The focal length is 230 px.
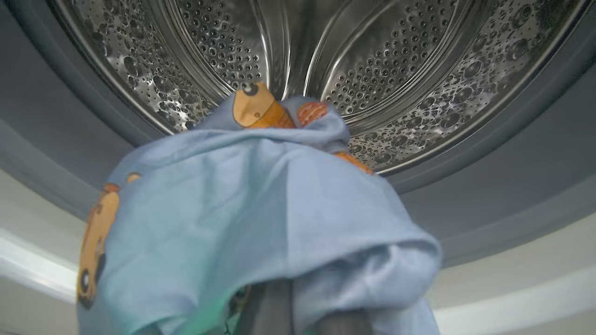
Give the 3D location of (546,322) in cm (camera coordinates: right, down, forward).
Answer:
(14.2, 8.3, 11.9)

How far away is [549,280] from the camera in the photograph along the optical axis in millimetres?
114

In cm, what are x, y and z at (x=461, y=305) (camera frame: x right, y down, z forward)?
(10.0, 7.8, 13.4)

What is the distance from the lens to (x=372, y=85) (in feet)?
1.27

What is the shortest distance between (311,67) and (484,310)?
0.38 meters

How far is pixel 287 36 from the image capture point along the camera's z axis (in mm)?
349

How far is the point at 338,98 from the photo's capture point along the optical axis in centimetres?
40.8

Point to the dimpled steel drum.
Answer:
(419, 70)

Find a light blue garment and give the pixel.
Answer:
(261, 218)

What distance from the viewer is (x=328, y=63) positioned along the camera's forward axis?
38.0cm

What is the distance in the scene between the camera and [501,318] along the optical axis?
0.13 m

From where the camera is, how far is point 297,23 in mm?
333

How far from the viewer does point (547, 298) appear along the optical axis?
0.12 metres
